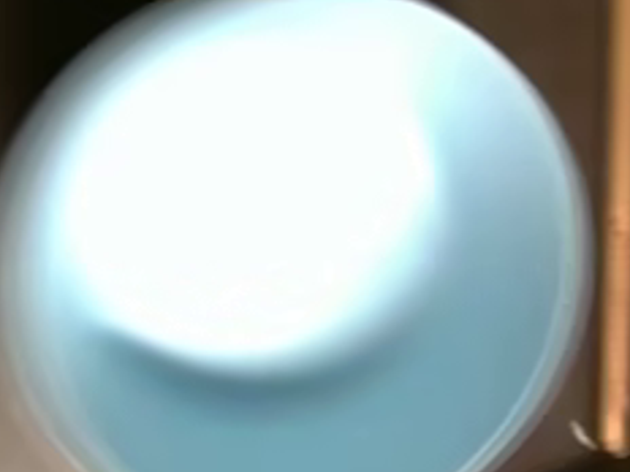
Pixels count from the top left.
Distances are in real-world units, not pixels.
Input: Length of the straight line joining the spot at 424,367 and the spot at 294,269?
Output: ~1.6 inches
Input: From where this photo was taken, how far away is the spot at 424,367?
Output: ~8.8 inches
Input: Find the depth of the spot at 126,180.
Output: ~8.2 inches
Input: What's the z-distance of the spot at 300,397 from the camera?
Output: ~8.8 inches
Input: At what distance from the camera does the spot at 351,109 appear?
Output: ~8.7 inches
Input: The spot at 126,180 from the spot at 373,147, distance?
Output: ~2.5 inches
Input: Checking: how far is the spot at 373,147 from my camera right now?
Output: ~8.9 inches
